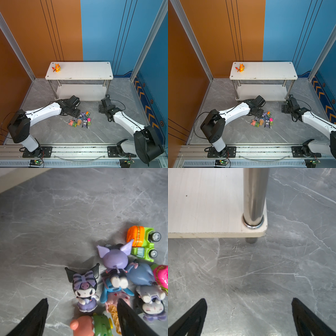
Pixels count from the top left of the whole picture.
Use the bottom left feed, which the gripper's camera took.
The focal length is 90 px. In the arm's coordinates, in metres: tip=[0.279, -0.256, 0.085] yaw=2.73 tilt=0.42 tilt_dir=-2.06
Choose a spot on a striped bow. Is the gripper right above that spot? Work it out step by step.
Striped bow: pixel (84, 279)
Going straight down, the gripper lands at: (80, 287)
Gap right in the picture ≈ 0.005 m
Gap up in the picture ≈ 0.011 m
Picture right, in the arm's axes = (cos(yaw), sin(yaw)) = (cos(2.73), sin(2.73)) = (-0.916, 0.400)
Picture up, in the arm's axes = (-sin(yaw), cos(yaw)) = (-0.400, -0.916)
Move = gap right * picture right + gap up * picture up = 0.005 * (-0.916, 0.400) + 0.011 * (-0.400, -0.916) = (-0.009, -0.008) m
New position = tip + move = (0.279, -0.256) + (-0.009, -0.008) = (0.270, -0.264) m
Distance to move = sqrt((-0.009)^2 + (-0.008)^2) = 0.012 m
Lined up (within 0.02 m)? 0.012 < 0.02, so yes
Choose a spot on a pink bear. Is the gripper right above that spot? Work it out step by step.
Pink bear: pixel (81, 326)
Going straight down, the gripper lands at: (80, 287)
Gap right in the picture ≈ 0.001 m
Gap up in the picture ≈ -0.058 m
Picture right, in the arm's axes = (cos(yaw), sin(yaw)) = (cos(2.73), sin(2.73)) = (-0.916, 0.400)
Picture up, in the arm's axes = (-sin(yaw), cos(yaw)) = (-0.400, -0.916)
Move = gap right * picture right + gap up * picture up = 0.001 * (-0.916, 0.400) + (-0.058) * (-0.400, -0.916) = (0.022, 0.054) m
New position = tip + move = (0.279, -0.256) + (0.022, 0.054) = (0.301, -0.202) m
Distance to move = sqrt(0.022^2 + 0.054^2) = 0.058 m
Lined up (within 0.02 m)? 0.058 >= 0.02, so no
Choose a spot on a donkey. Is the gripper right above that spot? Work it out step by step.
Donkey: pixel (138, 275)
Going straight down, the gripper lands at: (80, 287)
Gap right in the picture ≈ 0.085 m
Gap up in the picture ≈ 0.014 m
Picture right, in the arm's axes = (cos(yaw), sin(yaw)) = (cos(2.73), sin(2.73)) = (-0.916, 0.400)
Picture up, in the arm's axes = (-sin(yaw), cos(yaw)) = (-0.400, -0.916)
Move = gap right * picture right + gap up * picture up = 0.085 * (-0.916, 0.400) + 0.014 * (-0.400, -0.916) = (-0.083, 0.021) m
New position = tip + move = (0.279, -0.256) + (-0.083, 0.021) = (0.196, -0.235) m
Distance to move = sqrt((-0.083)^2 + 0.021^2) = 0.086 m
Lined up (within 0.02 m)? 0.086 >= 0.02, so no
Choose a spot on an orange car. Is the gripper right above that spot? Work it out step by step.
Orange car: pixel (140, 242)
Going straight down, the gripper lands at: (80, 287)
Gap right in the picture ≈ 0.088 m
Gap up in the picture ≈ 0.060 m
Picture right, in the arm's axes = (cos(yaw), sin(yaw)) = (cos(2.73), sin(2.73)) = (-0.916, 0.400)
Picture up, in the arm's axes = (-sin(yaw), cos(yaw)) = (-0.400, -0.916)
Move = gap right * picture right + gap up * picture up = 0.088 * (-0.916, 0.400) + 0.060 * (-0.400, -0.916) = (-0.105, -0.020) m
New position = tip + move = (0.279, -0.256) + (-0.105, -0.020) = (0.174, -0.276) m
Distance to move = sqrt((-0.105)^2 + (-0.020)^2) = 0.107 m
Lined up (within 0.02 m)? 0.107 >= 0.02, so no
